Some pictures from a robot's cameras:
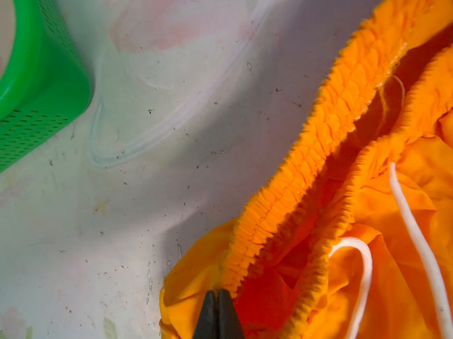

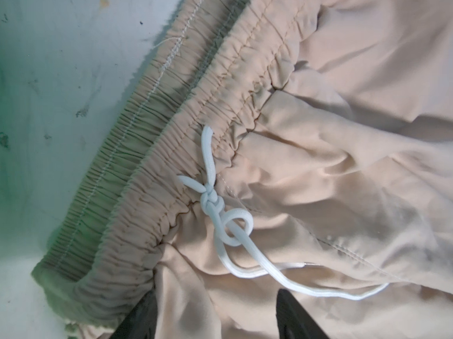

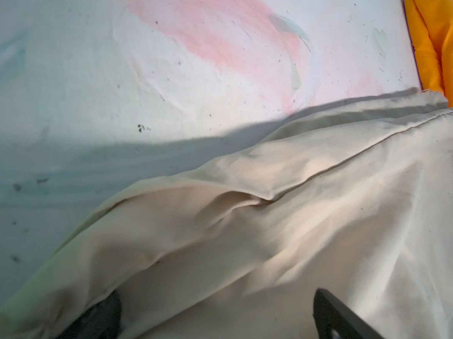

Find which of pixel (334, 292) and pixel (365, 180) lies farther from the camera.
Pixel (365, 180).
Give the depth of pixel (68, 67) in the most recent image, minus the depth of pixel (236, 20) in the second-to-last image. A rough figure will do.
-3cm.
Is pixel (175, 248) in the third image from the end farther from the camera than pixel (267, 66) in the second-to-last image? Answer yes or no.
Yes.
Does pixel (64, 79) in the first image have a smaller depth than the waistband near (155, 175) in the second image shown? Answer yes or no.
No.
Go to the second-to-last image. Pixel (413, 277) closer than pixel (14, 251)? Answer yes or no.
No.
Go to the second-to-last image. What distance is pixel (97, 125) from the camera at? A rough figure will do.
11cm.
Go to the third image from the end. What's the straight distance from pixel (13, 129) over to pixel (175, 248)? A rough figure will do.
18cm.
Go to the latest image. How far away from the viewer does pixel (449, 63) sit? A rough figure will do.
32cm.
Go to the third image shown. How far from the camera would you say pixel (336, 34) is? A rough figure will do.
24cm.
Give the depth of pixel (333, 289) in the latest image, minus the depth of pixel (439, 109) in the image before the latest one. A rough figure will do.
-2cm.
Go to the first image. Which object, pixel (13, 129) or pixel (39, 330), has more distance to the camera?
Pixel (39, 330).
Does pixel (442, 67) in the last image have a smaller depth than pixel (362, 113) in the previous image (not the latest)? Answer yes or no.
No.
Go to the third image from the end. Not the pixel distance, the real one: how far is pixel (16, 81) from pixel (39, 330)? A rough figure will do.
27cm.
